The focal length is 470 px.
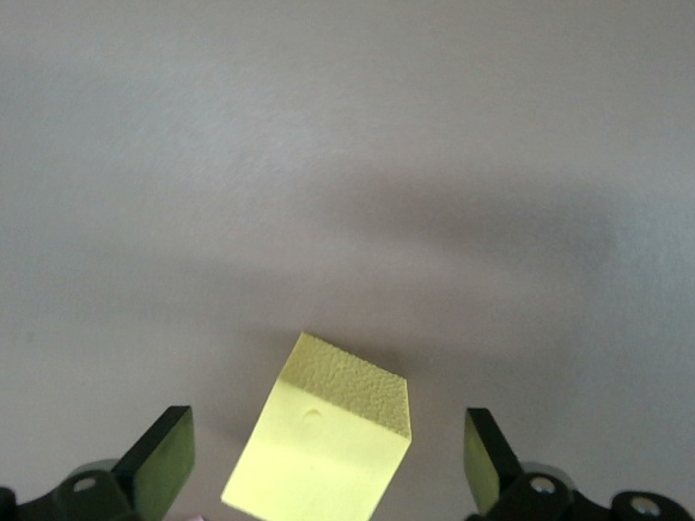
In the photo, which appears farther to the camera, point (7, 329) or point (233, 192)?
point (7, 329)

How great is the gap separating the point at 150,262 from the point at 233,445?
0.365 feet

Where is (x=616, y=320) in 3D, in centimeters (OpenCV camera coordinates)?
(13.7, 3.1, 23.2)

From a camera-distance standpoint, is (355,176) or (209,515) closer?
(355,176)

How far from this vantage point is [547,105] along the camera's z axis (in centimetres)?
21.7

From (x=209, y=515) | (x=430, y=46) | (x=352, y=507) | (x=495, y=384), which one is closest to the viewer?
(x=352, y=507)

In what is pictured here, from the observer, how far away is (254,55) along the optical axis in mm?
224

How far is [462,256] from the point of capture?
9.16 inches

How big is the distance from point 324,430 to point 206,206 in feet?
0.413

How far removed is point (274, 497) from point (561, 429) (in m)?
0.154

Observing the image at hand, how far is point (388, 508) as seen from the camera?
260 mm

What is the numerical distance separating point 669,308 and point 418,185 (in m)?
0.142

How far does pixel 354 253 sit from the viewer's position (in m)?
0.236

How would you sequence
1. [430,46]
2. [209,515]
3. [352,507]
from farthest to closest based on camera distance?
[209,515] → [430,46] → [352,507]

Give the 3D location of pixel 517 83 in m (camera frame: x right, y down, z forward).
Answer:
(0.081, -0.084, 0.217)

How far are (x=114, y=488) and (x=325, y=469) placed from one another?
103 mm

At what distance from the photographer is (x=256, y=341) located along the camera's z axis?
24.8 centimetres

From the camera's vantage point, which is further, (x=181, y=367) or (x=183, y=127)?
(x=181, y=367)

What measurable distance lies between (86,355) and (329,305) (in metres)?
0.139

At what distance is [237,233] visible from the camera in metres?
0.239

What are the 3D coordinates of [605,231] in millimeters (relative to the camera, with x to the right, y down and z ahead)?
(128, -15, 225)

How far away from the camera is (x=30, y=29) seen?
0.753ft

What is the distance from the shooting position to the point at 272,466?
19.2cm
